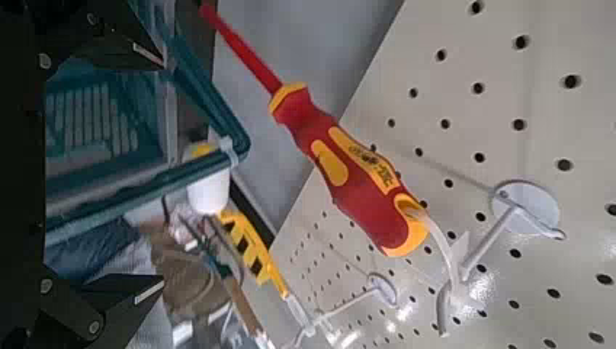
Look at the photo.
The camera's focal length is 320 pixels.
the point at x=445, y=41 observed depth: 0.178 meters
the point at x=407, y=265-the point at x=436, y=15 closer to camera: The point at x=436, y=15
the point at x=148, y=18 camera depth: 0.227 meters
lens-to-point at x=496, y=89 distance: 0.168 meters
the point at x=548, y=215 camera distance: 0.171 meters
